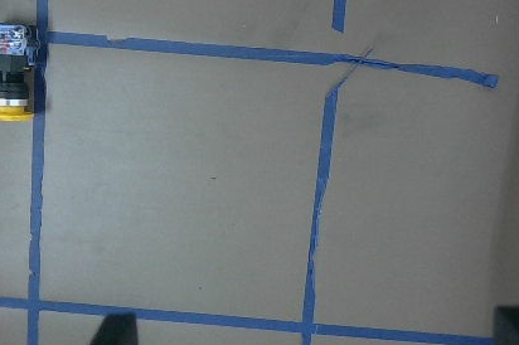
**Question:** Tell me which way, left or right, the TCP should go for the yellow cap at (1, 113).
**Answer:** left

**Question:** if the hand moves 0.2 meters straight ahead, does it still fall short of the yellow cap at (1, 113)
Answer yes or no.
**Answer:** yes

